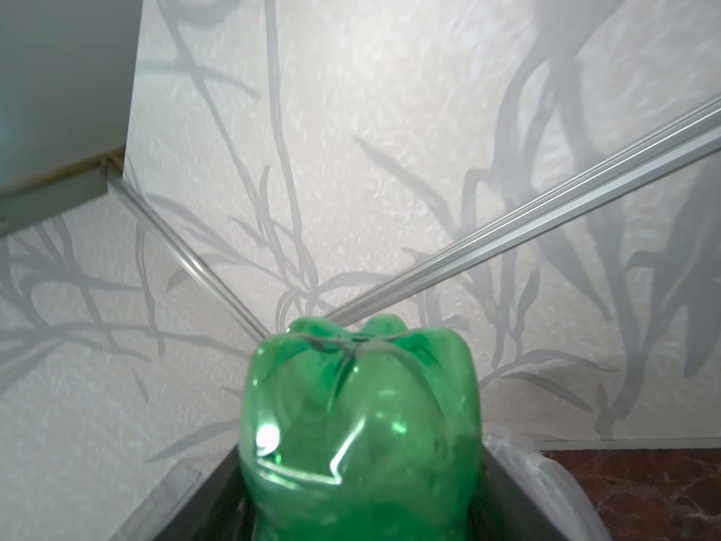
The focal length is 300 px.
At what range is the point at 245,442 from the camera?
73mm

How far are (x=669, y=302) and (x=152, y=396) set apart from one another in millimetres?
884

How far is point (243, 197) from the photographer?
58.4cm

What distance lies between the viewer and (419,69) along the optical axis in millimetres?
347

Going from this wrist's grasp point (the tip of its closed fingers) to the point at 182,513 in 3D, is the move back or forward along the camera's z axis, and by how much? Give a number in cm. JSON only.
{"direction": "back", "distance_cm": 3.2}

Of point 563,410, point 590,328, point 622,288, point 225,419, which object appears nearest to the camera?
point 622,288

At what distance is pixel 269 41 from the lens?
0.40 metres

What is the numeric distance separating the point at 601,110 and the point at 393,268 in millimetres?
316

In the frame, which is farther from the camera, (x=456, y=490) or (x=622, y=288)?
(x=622, y=288)

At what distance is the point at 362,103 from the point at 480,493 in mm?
409

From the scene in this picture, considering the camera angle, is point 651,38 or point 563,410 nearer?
point 651,38

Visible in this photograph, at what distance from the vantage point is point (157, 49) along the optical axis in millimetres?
477

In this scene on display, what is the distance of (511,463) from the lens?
0.890 feet

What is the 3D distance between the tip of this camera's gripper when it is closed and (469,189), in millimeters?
364

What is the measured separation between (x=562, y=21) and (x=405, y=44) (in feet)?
0.48

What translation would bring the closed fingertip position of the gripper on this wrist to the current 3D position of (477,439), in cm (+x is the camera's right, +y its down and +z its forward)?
(3.2, -1.2, -1.8)

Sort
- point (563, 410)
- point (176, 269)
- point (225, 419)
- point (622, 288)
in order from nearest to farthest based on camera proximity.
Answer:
point (622, 288) → point (563, 410) → point (225, 419) → point (176, 269)

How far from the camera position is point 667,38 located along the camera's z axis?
25.9 centimetres

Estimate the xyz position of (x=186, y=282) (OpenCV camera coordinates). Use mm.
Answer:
(-444, 29, 764)

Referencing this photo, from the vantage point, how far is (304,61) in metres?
0.40

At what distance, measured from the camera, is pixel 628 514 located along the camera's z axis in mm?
407

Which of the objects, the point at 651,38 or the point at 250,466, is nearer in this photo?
the point at 250,466

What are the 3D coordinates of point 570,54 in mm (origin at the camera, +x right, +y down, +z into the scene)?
(195, -188, 288)

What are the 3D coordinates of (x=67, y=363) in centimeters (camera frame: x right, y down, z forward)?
(-57.2, 17.0, 57.9)

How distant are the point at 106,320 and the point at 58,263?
0.15 metres

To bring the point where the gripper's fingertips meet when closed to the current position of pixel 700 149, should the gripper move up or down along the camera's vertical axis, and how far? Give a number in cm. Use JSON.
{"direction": "up", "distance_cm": 14.7}

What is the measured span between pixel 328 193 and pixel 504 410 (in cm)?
49.6
